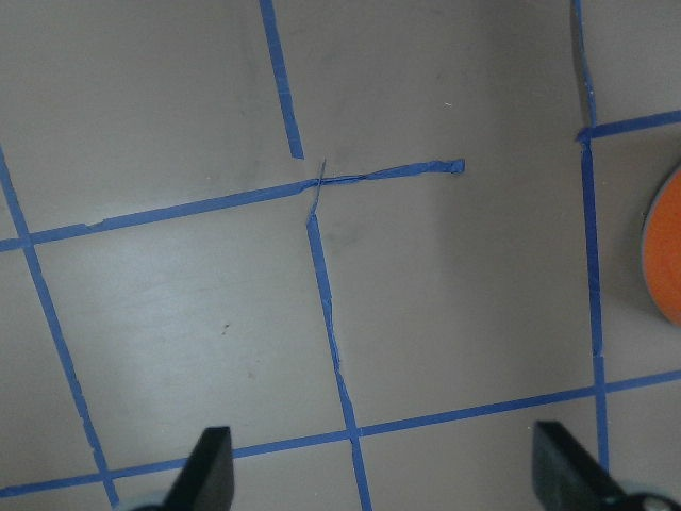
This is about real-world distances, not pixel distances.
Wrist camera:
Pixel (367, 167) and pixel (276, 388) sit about 218 mm from each other.
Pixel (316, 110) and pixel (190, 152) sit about 110 mm from each other.
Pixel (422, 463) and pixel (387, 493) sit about 47 mm from each other.
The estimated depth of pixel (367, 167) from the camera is 414 mm.
